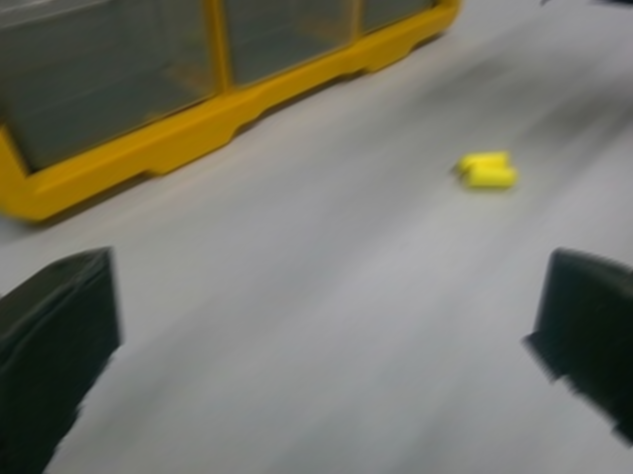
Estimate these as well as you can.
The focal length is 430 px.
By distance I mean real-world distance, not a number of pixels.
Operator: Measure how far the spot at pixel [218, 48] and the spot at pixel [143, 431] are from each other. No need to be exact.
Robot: ~20cm
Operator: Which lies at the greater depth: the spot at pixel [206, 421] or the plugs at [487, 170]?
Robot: the plugs at [487, 170]
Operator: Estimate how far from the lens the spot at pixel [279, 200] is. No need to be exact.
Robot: ~23cm
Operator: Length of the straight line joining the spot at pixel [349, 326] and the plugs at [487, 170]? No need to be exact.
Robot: ~12cm
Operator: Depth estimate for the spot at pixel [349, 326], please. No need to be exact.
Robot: ~17cm
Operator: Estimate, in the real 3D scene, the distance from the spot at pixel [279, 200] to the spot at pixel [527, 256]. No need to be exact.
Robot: ~12cm
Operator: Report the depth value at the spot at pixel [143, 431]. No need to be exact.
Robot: ~14cm
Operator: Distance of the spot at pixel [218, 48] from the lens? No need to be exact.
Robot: ~24cm
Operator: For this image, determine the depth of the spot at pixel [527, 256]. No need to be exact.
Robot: ~20cm
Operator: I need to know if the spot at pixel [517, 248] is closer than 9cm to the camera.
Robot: nope
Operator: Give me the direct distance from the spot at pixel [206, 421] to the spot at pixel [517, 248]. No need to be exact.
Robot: ~16cm
